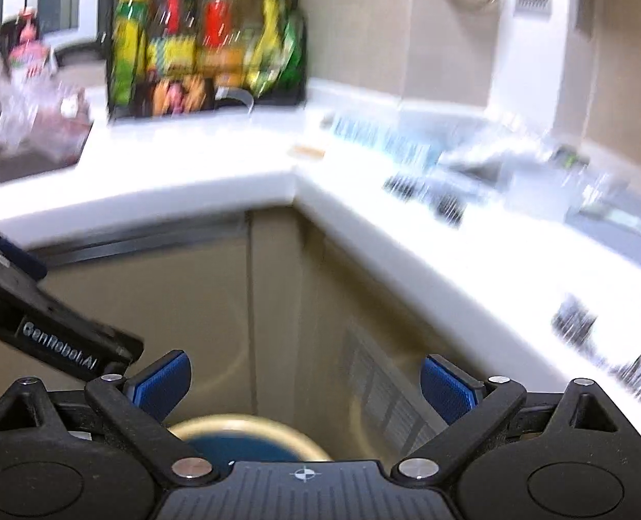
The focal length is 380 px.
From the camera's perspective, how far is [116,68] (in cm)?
58.9

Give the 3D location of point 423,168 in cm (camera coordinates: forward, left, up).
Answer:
(38.9, -10.8, 9.7)

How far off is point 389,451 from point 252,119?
22.45 inches

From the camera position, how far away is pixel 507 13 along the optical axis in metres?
0.549

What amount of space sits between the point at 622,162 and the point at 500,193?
43.9 centimetres

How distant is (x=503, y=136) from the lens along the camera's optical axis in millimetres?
411

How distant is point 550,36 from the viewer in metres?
0.495

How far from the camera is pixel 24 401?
0.223ft

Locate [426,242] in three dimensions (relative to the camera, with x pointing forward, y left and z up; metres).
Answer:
(0.254, -0.072, 0.012)

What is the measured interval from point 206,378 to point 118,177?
11.18 inches

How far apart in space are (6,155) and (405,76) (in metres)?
0.752

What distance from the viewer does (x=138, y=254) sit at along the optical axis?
14.20 inches

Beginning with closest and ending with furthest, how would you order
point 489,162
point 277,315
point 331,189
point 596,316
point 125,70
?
1. point 596,316
2. point 331,189
3. point 489,162
4. point 277,315
5. point 125,70

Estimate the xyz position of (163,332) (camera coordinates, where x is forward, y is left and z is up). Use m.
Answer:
(0.418, 0.182, -0.084)

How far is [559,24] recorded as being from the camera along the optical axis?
0.472 m

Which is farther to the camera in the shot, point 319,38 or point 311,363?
point 319,38

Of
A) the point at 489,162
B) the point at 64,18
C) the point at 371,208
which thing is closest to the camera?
the point at 371,208

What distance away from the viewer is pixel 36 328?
0.115m

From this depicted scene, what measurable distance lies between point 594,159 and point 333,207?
599mm

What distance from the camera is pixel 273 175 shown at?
0.386m

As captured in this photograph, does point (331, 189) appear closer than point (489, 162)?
Yes

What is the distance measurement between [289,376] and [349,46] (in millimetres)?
590
